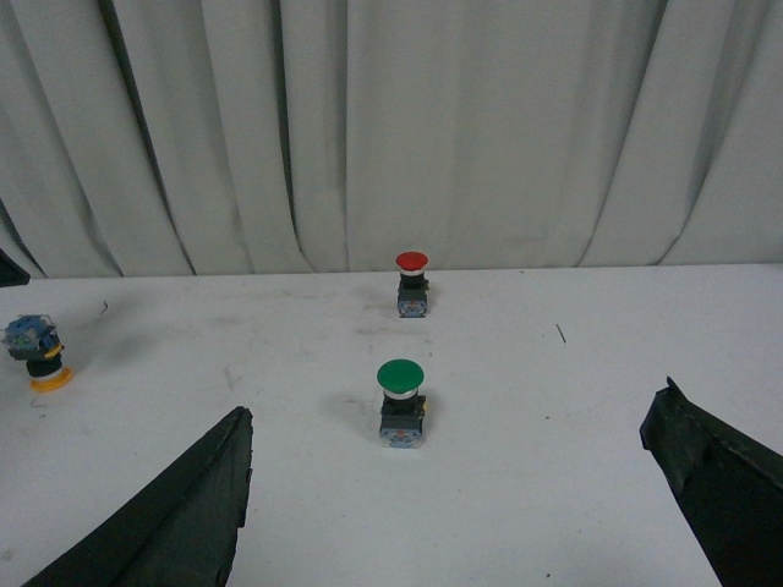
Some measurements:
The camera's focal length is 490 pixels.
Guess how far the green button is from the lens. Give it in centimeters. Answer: About 40 cm.
